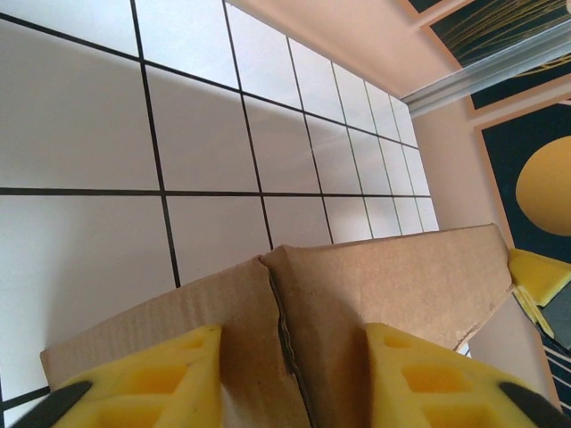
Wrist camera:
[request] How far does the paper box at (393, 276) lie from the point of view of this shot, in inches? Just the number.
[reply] 4.5
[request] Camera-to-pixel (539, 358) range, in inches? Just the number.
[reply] 25.5
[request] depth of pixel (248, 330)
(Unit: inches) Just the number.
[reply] 3.3
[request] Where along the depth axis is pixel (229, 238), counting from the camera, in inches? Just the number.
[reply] 11.0
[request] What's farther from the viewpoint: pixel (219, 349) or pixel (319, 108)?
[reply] pixel (319, 108)
